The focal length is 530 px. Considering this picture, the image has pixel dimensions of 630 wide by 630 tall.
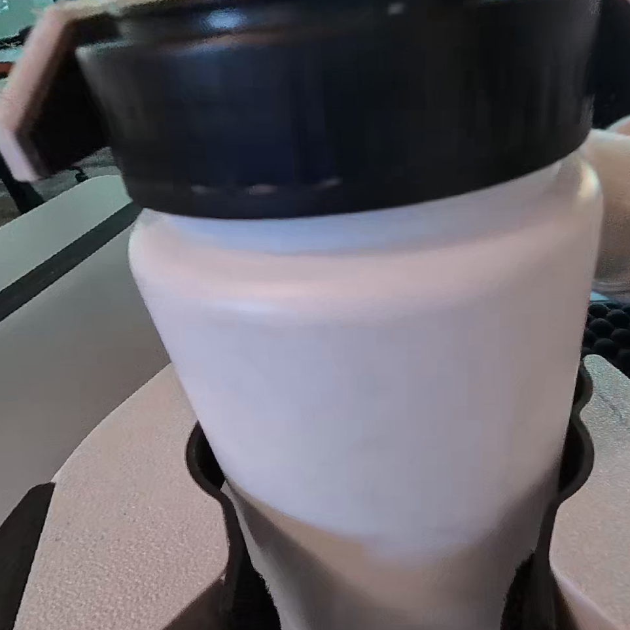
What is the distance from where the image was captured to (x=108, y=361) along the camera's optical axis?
42.4 centimetres

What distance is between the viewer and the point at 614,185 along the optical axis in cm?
25.0

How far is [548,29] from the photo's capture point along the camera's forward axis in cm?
5.3

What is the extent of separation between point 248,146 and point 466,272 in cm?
2.5

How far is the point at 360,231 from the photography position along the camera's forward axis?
57mm

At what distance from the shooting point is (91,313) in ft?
1.646

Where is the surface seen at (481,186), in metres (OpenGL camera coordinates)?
(0.018, 0.013, -0.055)

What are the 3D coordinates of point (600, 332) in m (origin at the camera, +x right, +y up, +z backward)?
(0.177, -0.011, -0.302)

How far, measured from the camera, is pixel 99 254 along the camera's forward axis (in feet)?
2.014

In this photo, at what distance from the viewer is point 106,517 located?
0.270 feet

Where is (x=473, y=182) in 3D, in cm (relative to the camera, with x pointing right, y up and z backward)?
(1.7, 1.3, -5.5)

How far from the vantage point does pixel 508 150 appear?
5.5 cm

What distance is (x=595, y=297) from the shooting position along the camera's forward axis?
13.19 inches
